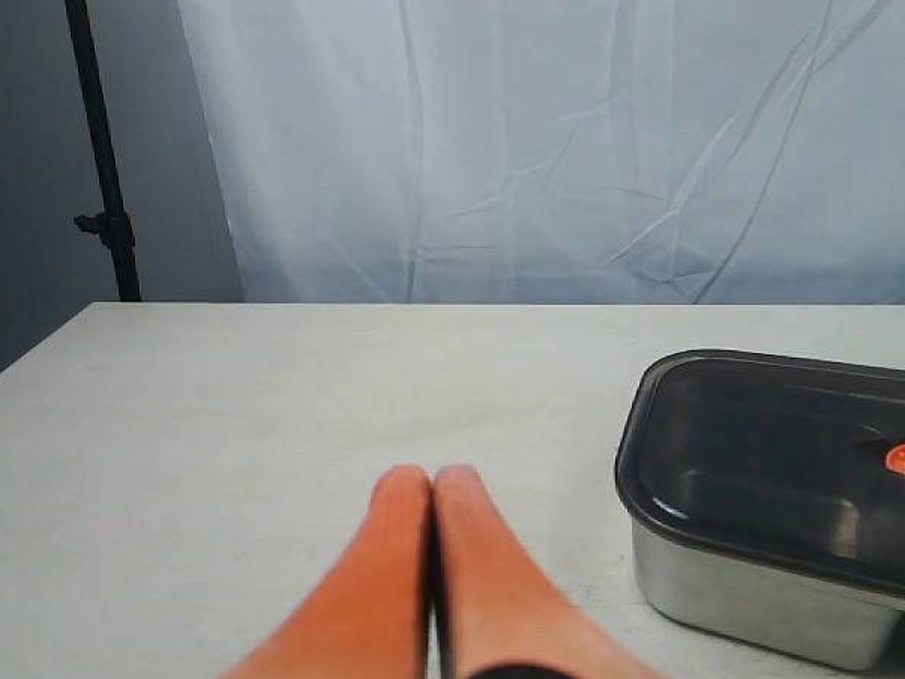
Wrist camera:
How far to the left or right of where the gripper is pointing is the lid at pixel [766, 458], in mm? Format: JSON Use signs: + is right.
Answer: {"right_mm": 197}
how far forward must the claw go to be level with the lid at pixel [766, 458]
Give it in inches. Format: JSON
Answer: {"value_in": 10.8}
